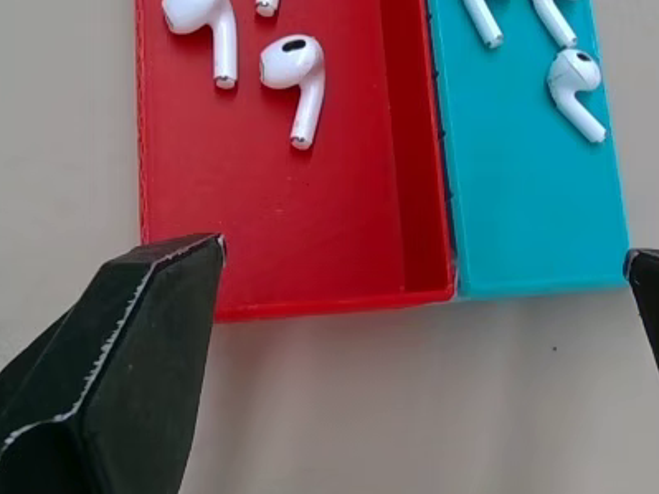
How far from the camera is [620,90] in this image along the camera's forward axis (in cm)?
21.2

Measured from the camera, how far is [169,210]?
0.174 meters

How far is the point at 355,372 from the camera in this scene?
0.586ft

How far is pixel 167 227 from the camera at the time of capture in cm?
17.3

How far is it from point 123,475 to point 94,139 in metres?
0.129

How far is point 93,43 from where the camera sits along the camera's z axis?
18.2 centimetres

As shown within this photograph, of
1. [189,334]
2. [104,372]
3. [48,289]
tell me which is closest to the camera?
[104,372]

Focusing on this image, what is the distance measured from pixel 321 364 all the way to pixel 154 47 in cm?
9.8

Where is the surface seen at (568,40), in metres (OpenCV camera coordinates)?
(0.078, -0.067, 0.205)

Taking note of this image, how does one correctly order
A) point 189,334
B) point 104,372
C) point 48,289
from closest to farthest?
1. point 104,372
2. point 189,334
3. point 48,289

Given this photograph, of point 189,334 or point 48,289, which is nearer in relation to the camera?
point 189,334

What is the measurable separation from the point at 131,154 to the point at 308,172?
0.047m

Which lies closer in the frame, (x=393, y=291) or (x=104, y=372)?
(x=104, y=372)

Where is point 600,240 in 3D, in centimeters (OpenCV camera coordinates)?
(8.4, -0.2, 19.6)

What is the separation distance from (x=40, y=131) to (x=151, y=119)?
1.10 inches

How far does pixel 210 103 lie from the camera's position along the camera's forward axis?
18.1 cm

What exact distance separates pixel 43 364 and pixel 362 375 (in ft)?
0.402

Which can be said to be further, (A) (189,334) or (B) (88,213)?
(B) (88,213)

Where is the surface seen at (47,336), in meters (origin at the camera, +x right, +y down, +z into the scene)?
(-0.028, 0.009, 0.068)

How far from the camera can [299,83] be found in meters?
0.182

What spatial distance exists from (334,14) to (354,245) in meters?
0.070

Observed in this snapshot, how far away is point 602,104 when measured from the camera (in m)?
0.206

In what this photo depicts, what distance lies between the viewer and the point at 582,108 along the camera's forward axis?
20.1 centimetres
